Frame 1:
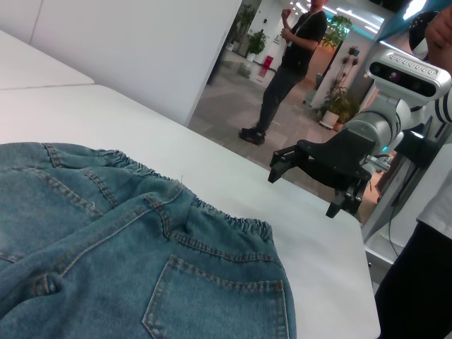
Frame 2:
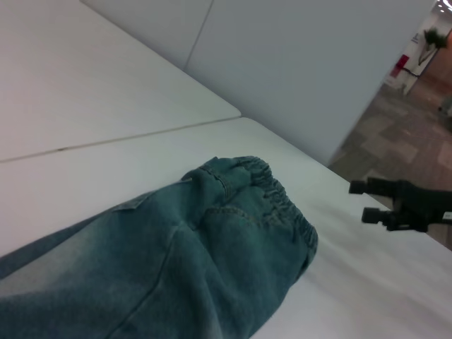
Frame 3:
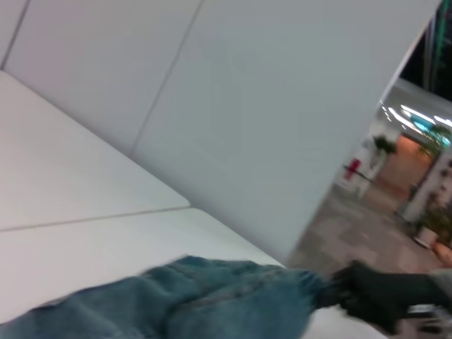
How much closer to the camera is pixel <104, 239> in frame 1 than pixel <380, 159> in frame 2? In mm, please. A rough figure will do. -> 3157 mm
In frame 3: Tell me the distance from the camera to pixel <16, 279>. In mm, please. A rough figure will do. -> 404 mm
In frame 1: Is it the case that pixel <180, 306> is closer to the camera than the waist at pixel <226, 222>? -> yes
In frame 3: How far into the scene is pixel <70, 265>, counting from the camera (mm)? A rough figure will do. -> 469 mm
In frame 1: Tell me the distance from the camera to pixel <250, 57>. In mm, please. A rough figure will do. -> 4960 mm
